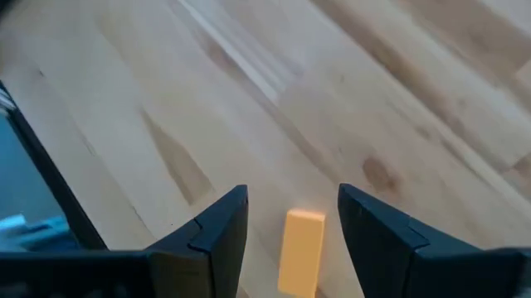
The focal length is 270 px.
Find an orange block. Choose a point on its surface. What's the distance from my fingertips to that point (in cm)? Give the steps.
Where the fingertips would meet: pixel (296, 196), depth: about 10.9 cm
Orange block: pixel (300, 247), depth: about 20.5 cm
Forward = object depth - fingertip depth = 20.5 - 10.9 = 9.6 cm
Right of the fingertips: about 1.2 cm
Down from the fingertips: about 5.6 cm
Straight-line distance = sqrt(forward^2 + right^2 + down^2) = sqrt(9.6^2 + 1.2^2 + 5.6^2) = 11.2 cm
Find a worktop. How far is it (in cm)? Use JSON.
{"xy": [348, 98], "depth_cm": 23.3}
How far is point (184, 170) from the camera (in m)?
0.267
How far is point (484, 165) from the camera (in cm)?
20.4
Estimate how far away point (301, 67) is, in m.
0.245
